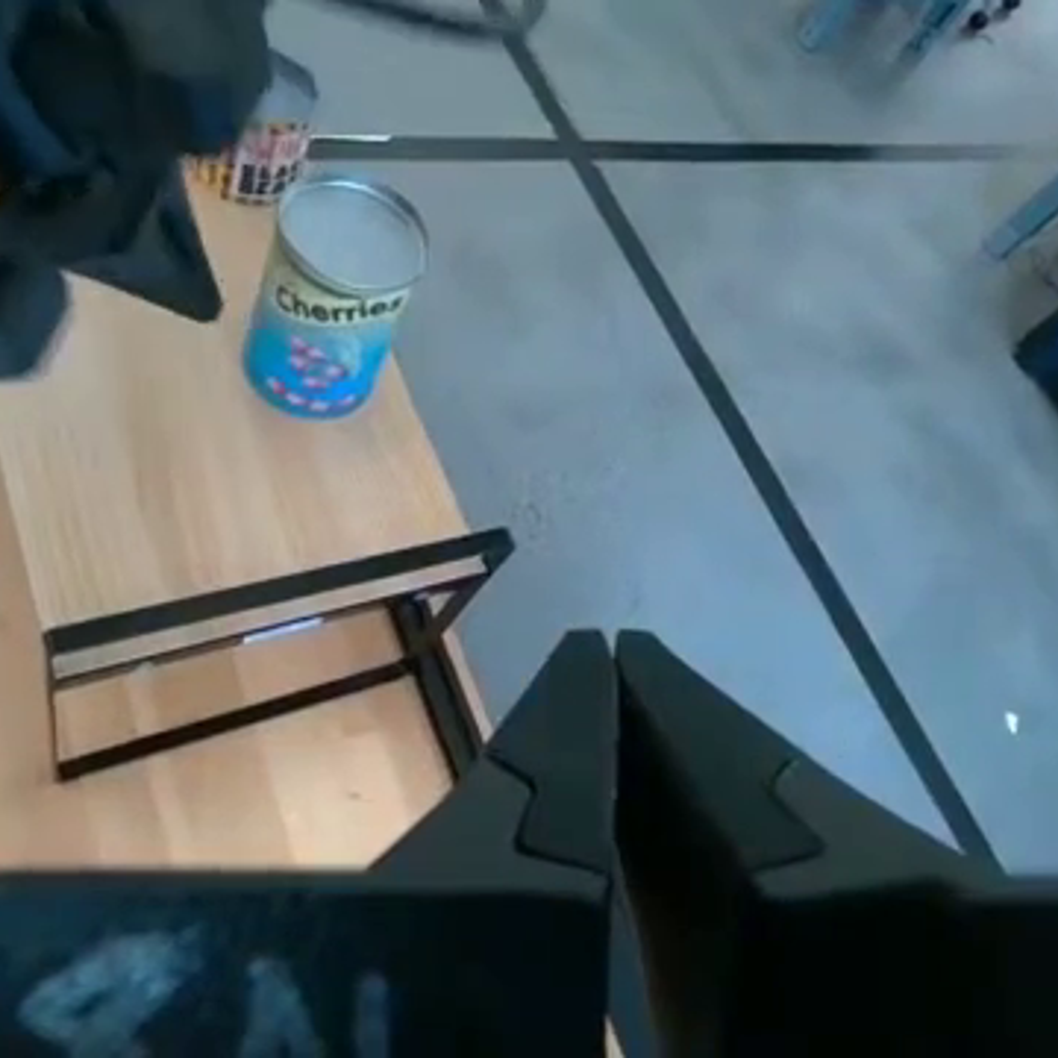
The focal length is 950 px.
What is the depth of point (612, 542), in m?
1.81
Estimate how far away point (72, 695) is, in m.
0.50
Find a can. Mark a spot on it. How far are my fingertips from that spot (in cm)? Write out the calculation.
Where the fingertips would meet: pixel (594, 683), depth: about 10.9 cm
Can: pixel (342, 274), depth: about 40.0 cm
Forward = object depth - fingertip depth = 40.0 - 10.9 = 29.1 cm
Right of the fingertips: about -7.9 cm
Down from the fingertips: about -12.3 cm
Straight-line distance = sqrt(forward^2 + right^2 + down^2) = sqrt(29.1^2 + (-7.9)^2 + (-12.3)^2) = 32.6 cm
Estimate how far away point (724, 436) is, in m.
2.07
